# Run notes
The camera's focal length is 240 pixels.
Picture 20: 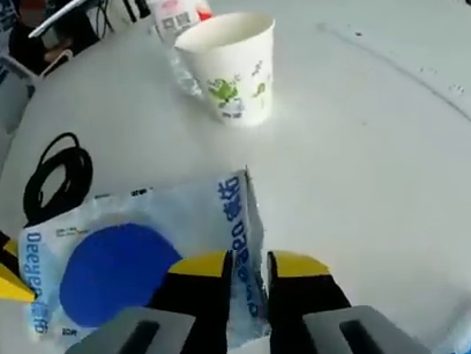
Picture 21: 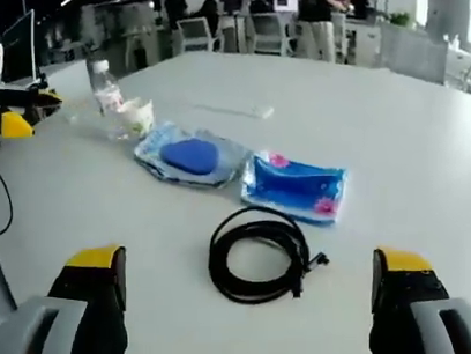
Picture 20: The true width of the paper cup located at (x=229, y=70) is 2.5 in.
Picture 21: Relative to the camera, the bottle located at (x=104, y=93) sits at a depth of 16.7 in.
